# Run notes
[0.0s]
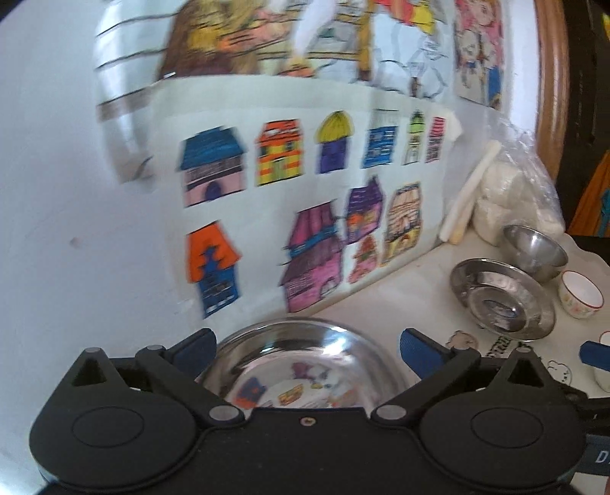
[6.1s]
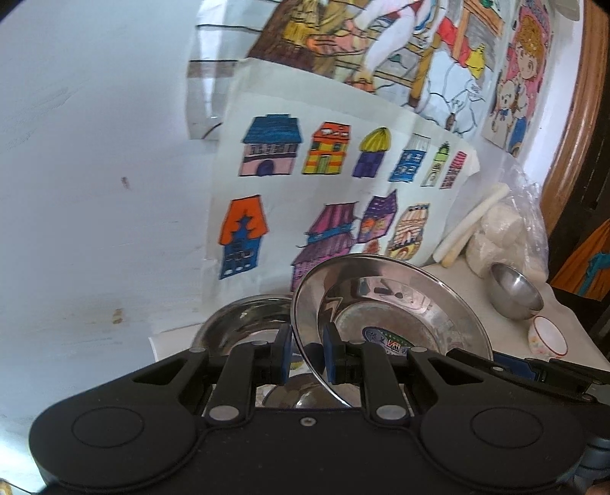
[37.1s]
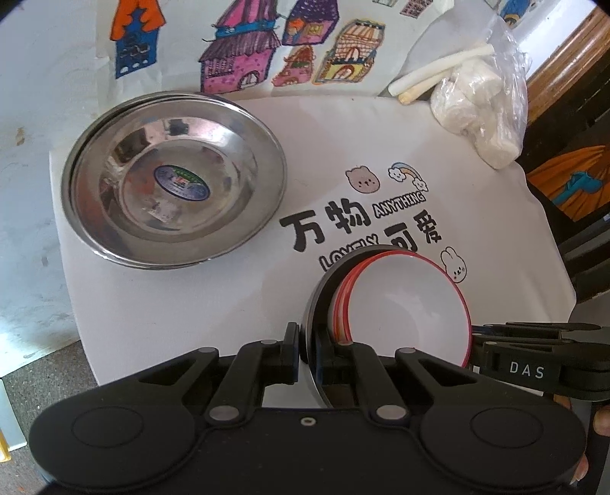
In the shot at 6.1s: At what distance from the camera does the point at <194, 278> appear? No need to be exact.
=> 0.23 m
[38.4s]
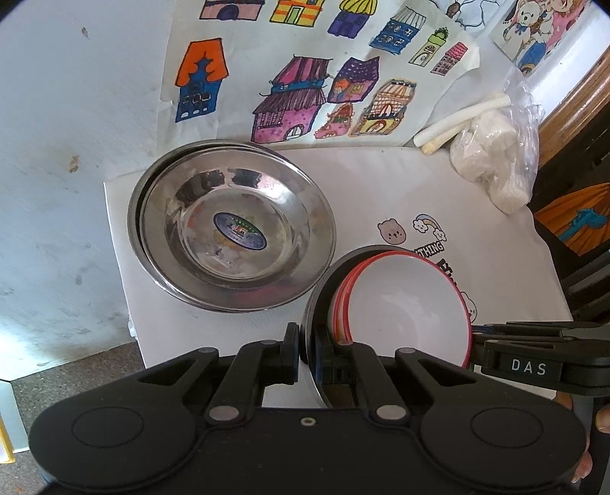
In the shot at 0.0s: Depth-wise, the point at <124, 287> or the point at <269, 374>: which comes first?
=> the point at <124, 287>
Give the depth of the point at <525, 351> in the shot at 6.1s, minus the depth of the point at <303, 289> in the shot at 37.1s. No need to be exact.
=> 0.13 m
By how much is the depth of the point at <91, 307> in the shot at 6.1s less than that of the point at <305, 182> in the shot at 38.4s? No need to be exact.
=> 0.07 m
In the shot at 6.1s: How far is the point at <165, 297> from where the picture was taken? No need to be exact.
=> 0.23 m
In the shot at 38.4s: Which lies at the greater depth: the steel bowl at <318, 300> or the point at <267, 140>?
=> the point at <267, 140>
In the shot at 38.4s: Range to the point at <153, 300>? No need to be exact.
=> 0.19 m
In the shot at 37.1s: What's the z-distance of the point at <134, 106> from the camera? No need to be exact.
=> 0.18 m
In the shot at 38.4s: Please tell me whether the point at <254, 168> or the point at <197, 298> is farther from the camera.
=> the point at <254, 168>
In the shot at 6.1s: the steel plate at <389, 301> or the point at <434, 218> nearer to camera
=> the steel plate at <389, 301>
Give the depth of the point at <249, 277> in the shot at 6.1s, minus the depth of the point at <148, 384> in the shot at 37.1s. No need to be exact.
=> 0.21 m
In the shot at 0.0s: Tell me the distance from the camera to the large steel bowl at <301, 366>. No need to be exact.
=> 0.24 m
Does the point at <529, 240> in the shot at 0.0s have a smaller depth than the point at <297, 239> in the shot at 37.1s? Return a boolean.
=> false
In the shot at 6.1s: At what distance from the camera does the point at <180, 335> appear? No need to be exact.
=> 0.25 m
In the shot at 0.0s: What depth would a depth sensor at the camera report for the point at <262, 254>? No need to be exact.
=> 0.24 m
